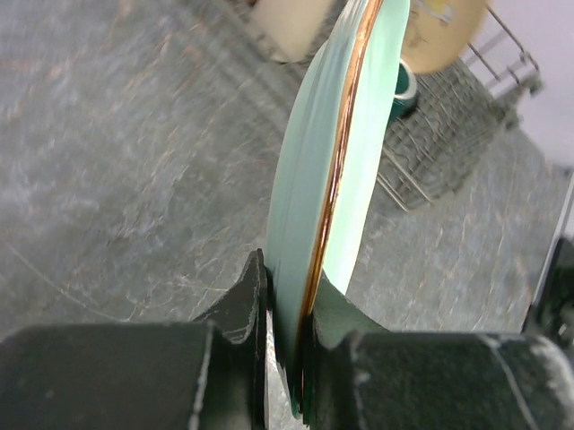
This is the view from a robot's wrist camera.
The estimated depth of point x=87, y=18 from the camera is fourteen inches.
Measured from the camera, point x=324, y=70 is three inches away.
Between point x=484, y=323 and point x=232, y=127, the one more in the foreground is point x=232, y=127.
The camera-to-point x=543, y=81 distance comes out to twenty-six inches.
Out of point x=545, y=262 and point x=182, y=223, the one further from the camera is point x=545, y=262.
